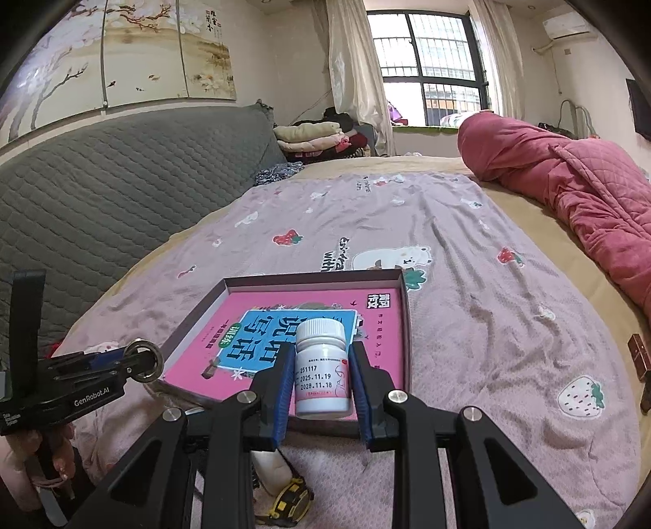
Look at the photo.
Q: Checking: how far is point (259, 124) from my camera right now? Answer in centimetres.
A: 148 cm
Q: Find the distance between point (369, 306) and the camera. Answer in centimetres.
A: 33 cm
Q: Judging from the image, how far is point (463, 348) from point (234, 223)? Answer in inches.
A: 28 in
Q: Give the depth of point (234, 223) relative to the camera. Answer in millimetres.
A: 743 mm
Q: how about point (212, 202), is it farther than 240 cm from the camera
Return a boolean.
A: false
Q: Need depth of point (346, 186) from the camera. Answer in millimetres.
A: 863 mm
